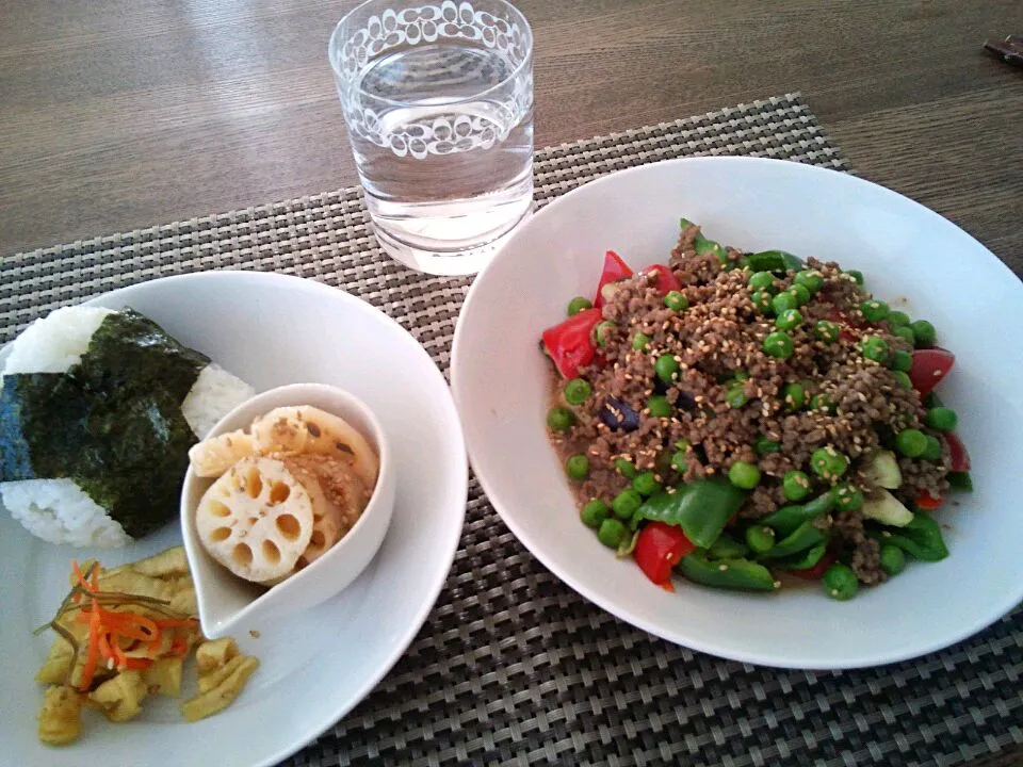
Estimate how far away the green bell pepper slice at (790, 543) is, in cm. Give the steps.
Edges: (764, 558), (820, 528)
Actual size ≈ 1.9 cm
Size in the image = √((820 − 764)² + (558 − 528)²) = 64 px
Focal length ≈ 870 px
Distance = focal length × actual size ÷ size in the image = 870 × 1.9 ÷ 64 = 25.8 cm
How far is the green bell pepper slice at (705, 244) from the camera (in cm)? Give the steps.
Edges: (680, 226), (733, 265)
Actual size ≈ 2.4 cm
Size in the image = √((733 − 680)² + (265 − 226)²) = 66 px
Distance = focal length × actual size ÷ size in the image = 870 × 2.4 ÷ 66 = 31.6 cm
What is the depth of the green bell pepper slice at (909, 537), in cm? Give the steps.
Edges: (878, 537), (943, 537)
Actual size ≈ 2.0 cm
Size in the image = 943 − 878 = 65 px
Distance = focal length × actual size ÷ size in the image = 870 × 2.0 ÷ 65 = 26.8 cm
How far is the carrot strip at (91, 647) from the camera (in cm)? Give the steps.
Edges: (94, 602), (88, 689)
Actual size ≈ 2.4 cm
Size in the image = √((94 − 88)² + (689 − 602)²) = 87 px
Distance = focal length × actual size ÷ size in the image = 870 × 2.4 ÷ 87 = 24.0 cm
